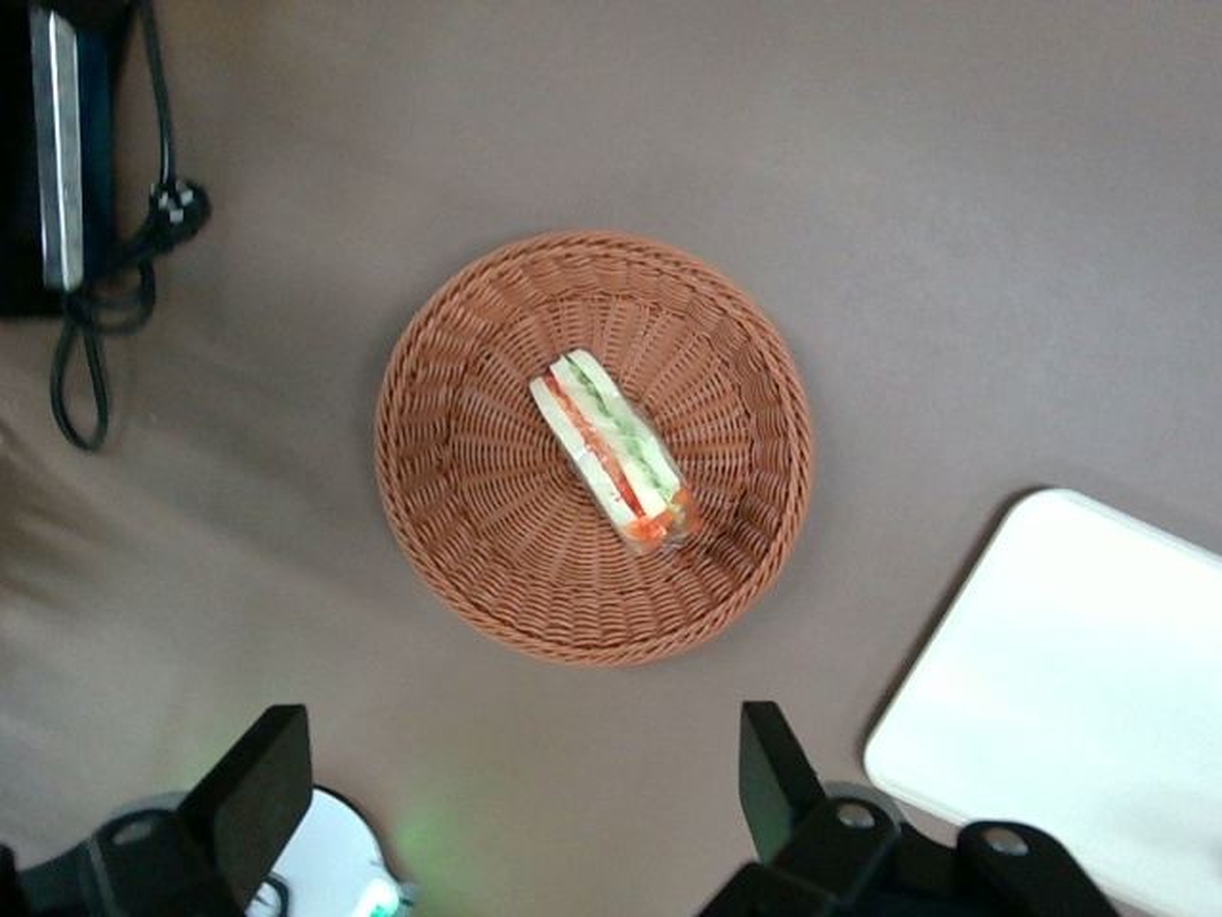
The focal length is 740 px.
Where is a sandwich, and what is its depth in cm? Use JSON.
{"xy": [611, 449], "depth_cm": 44.2}
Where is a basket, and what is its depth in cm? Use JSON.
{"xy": [480, 554], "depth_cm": 54.9}
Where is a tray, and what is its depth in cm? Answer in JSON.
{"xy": [1070, 690], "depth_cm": 54.5}
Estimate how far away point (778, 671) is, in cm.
57.0
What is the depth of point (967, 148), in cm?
47.3
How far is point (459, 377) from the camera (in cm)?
52.6
